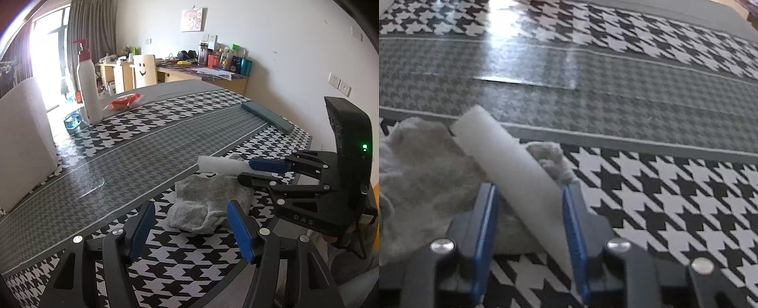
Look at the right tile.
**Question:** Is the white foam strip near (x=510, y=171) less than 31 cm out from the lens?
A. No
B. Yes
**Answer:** B.

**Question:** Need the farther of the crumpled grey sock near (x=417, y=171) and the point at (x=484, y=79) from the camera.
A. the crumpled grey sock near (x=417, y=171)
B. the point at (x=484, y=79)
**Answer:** B.

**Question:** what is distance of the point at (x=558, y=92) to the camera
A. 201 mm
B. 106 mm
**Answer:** A.

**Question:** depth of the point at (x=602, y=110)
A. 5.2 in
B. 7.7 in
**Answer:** B.

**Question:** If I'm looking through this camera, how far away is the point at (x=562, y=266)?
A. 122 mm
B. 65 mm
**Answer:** A.

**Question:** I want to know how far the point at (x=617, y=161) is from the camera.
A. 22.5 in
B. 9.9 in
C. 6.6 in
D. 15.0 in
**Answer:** C.

